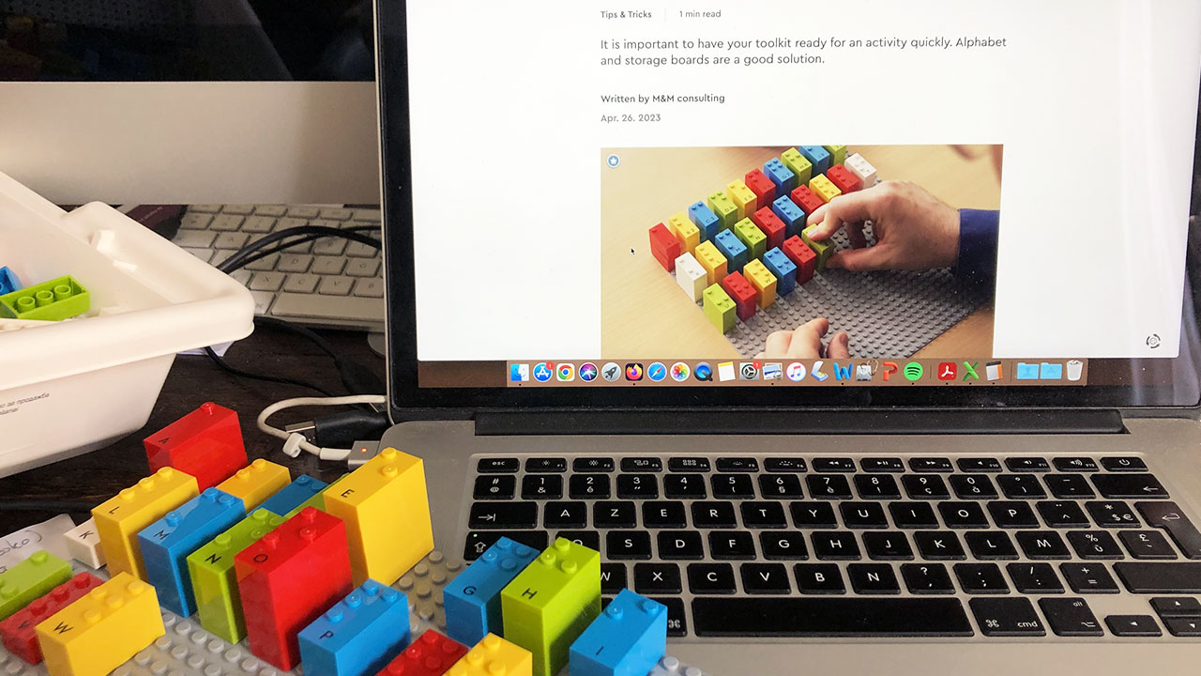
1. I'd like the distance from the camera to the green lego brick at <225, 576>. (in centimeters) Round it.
Roughly 26 centimeters from the viewpoint.
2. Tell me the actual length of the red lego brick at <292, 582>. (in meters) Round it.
Around 0.03 meters, longest side.
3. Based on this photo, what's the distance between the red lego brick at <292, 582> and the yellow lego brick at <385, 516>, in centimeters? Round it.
About 3 centimeters, straight-line.
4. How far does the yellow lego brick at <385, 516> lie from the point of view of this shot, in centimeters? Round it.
Roughly 27 centimeters from the viewpoint.
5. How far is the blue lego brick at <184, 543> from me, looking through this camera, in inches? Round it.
Roughly 11 inches.
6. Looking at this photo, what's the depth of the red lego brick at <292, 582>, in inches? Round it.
It's 10 inches away.
